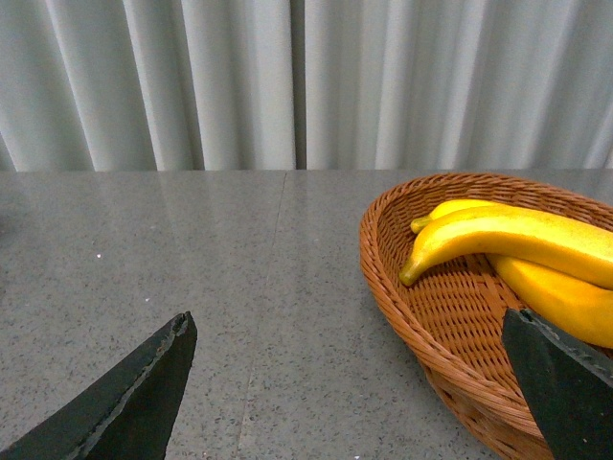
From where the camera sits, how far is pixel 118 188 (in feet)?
1.901

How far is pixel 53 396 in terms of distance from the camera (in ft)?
0.856

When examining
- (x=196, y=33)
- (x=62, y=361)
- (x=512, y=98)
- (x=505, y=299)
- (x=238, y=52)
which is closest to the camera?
(x=62, y=361)

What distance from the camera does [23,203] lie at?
534 millimetres

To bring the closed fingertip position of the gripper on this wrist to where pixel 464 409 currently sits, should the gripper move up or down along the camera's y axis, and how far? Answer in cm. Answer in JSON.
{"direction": "down", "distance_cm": 8.1}

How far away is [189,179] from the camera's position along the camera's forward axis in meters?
0.606

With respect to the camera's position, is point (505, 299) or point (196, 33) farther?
point (196, 33)

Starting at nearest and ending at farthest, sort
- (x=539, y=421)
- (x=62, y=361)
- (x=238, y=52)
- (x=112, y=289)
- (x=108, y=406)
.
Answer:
(x=108, y=406), (x=539, y=421), (x=62, y=361), (x=112, y=289), (x=238, y=52)

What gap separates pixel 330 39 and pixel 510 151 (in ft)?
1.197

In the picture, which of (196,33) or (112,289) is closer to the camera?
(112,289)

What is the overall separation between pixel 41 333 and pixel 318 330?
22.9 centimetres

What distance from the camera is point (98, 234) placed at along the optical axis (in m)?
0.456

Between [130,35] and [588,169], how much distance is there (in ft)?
2.506

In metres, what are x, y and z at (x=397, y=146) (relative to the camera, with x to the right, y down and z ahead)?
(0.150, -0.148, 0.637)

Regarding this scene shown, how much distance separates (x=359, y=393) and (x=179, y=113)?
54.3cm

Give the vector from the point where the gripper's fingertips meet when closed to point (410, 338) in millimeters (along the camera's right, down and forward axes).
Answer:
(50, 36, 112)

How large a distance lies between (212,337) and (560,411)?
0.264 m

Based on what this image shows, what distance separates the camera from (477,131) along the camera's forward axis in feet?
2.132

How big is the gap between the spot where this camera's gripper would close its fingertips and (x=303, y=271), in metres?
0.285

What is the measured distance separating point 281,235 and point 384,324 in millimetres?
178

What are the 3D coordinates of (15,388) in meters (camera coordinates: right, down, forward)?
(-0.206, 0.109, 0.267)

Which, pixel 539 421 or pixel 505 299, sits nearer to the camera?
pixel 539 421

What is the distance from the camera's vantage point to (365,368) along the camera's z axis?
278 millimetres

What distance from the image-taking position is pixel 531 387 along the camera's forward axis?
0.090m

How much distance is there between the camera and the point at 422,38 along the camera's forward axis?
1.860 ft

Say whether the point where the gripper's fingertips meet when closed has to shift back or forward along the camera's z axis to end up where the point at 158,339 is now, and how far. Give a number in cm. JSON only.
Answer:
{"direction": "back", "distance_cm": 1.9}

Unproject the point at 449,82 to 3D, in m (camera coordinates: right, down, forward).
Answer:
(0.225, -0.240, 0.598)
